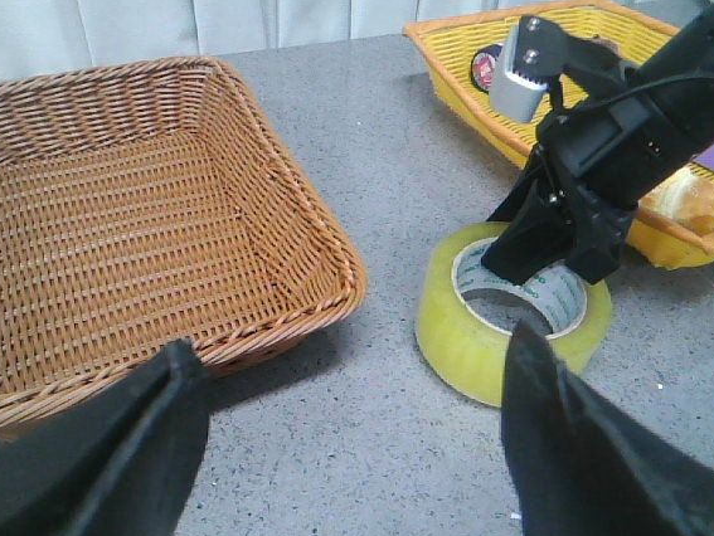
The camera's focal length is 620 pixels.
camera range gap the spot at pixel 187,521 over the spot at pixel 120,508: 23.8 centimeters
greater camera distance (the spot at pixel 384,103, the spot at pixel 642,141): the spot at pixel 384,103
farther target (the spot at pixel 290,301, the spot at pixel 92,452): the spot at pixel 290,301
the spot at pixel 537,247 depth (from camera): 36.8 centimeters
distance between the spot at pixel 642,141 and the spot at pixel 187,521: 29.8 centimeters
